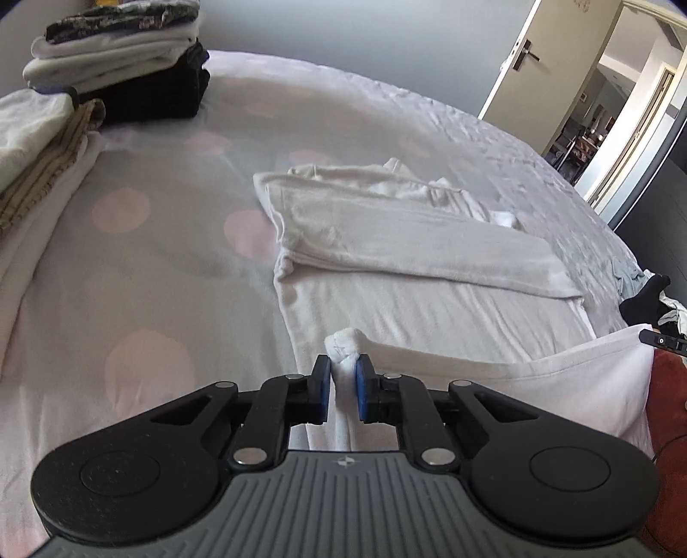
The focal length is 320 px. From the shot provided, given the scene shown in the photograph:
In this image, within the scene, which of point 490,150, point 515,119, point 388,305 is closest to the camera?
point 388,305

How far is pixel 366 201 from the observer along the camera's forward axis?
1.125 feet

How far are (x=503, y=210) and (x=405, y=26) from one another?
67.60 inches

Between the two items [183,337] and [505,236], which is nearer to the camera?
[183,337]

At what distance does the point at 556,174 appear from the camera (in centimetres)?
101.3

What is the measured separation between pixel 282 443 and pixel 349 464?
0.059ft

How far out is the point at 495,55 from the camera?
1509 mm

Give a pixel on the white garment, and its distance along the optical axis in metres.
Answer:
(408, 266), 0.289 metres

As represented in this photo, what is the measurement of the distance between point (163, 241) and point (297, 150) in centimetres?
22.8

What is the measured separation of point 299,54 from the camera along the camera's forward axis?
4.898ft

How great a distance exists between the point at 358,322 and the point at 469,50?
84.79 inches

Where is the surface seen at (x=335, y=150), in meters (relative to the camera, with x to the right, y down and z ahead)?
(-0.015, -0.192, 0.415)

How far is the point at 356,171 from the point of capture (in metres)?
0.37

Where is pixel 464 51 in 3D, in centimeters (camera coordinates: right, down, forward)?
(75.7, -151.1, 152.1)

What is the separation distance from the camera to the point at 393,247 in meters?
0.30

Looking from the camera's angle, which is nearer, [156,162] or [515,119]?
[156,162]

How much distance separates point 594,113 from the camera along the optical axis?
11.310ft

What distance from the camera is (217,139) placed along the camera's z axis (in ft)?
1.15
